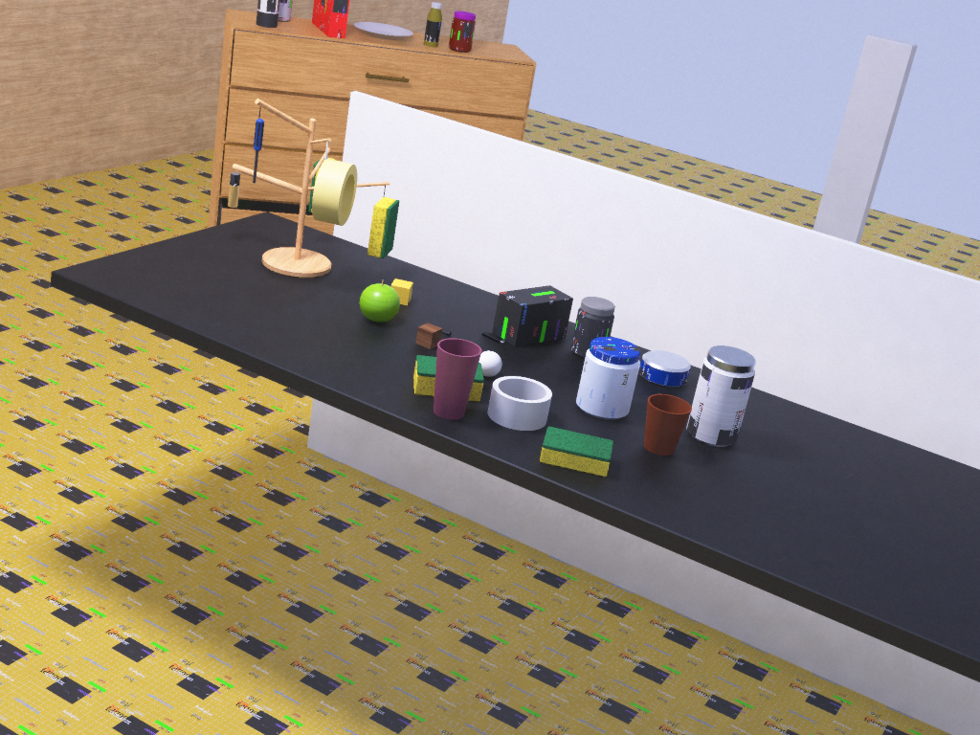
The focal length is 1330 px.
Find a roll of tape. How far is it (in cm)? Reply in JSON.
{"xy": [334, 191], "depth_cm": 231.4}
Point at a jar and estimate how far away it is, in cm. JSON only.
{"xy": [609, 378], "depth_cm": 207.8}
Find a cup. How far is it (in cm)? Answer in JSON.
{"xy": [455, 376], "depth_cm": 198.3}
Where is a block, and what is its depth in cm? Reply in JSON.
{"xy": [403, 290], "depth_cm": 240.8}
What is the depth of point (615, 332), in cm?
275.3
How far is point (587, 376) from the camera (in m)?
2.101
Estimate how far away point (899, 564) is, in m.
1.839
